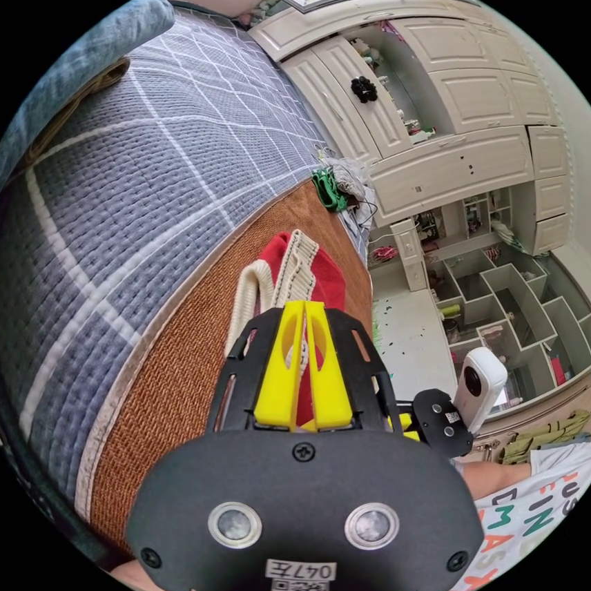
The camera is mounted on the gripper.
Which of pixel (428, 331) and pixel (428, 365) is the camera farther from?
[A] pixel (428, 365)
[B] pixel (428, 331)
[B]
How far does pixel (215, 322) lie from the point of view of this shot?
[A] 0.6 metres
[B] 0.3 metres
[B]
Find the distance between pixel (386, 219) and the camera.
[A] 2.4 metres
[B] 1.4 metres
[A]
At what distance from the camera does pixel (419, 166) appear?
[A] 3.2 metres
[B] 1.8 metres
[B]
